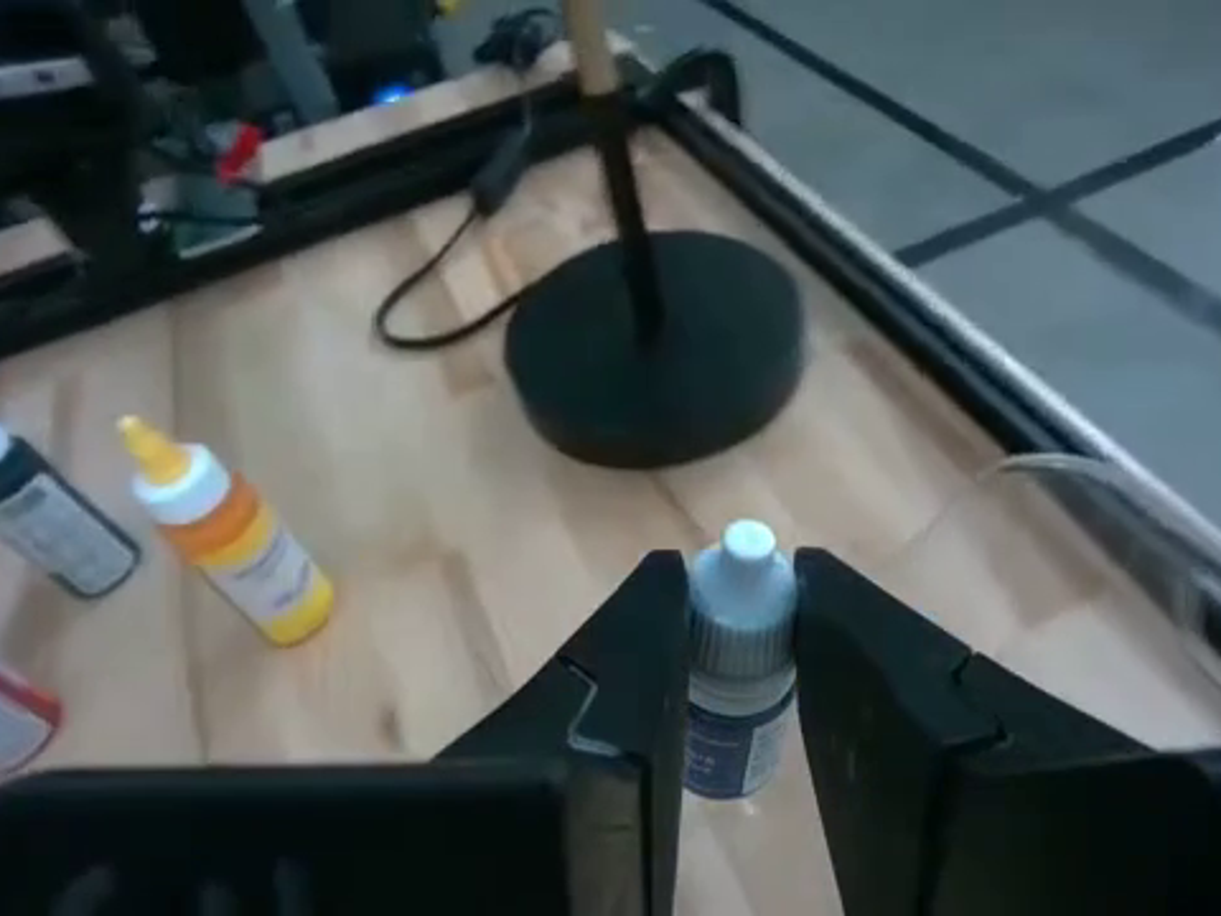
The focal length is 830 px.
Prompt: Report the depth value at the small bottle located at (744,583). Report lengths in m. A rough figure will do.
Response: 0.10 m

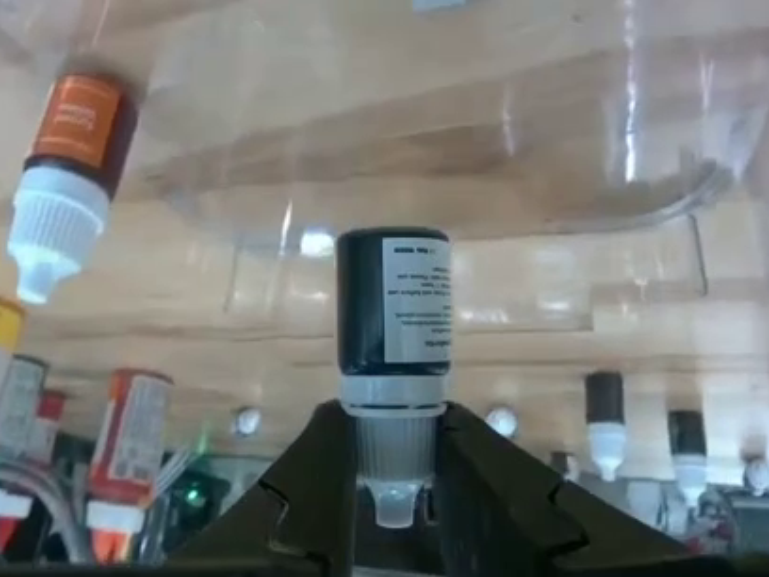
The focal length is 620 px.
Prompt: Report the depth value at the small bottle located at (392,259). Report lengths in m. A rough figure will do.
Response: 0.10 m

